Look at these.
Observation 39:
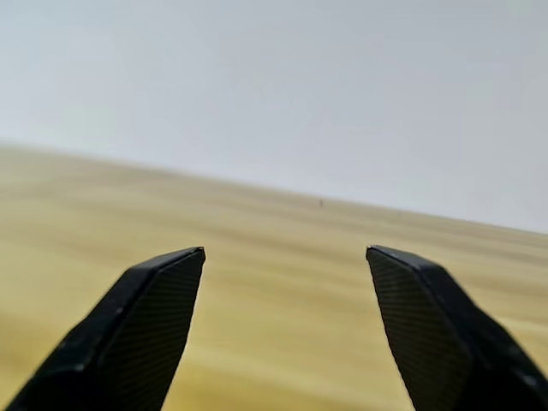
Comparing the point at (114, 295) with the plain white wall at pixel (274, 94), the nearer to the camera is the point at (114, 295).
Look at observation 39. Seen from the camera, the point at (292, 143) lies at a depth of 51.3 centimeters.
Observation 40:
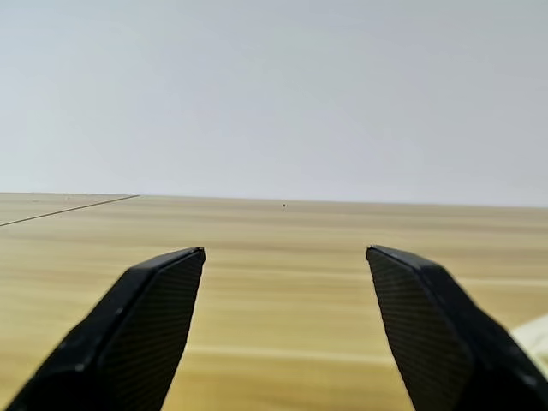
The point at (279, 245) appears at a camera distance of 35.7 centimeters.
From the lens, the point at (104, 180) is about 59.0 centimeters away.
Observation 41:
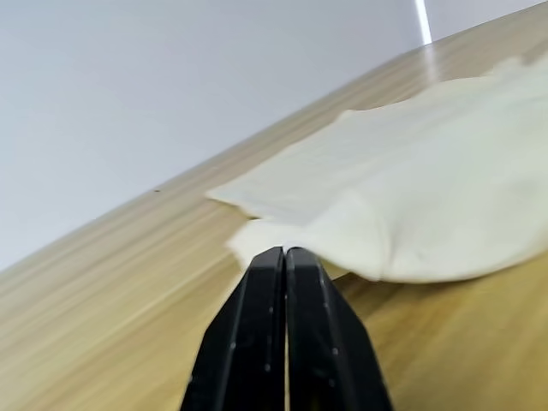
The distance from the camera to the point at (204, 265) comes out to 22.5 centimeters.
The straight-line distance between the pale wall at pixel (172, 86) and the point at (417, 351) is 59.1 centimeters.
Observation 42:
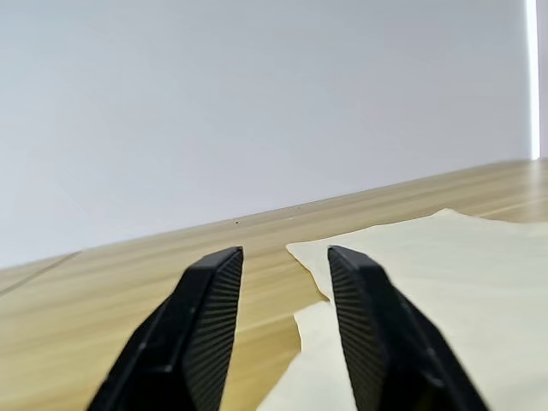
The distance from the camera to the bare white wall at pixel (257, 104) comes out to 58.8 centimeters.
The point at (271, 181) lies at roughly 63.9 centimeters from the camera.
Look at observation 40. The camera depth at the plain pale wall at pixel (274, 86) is 50.3 centimeters.
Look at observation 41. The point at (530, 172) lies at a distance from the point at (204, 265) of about 23.6 centimeters.
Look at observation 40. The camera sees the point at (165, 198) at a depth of 59.1 centimeters.
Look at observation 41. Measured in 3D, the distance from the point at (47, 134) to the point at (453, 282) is 61.3 centimeters.
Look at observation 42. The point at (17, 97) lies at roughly 47.3 centimeters from the camera.
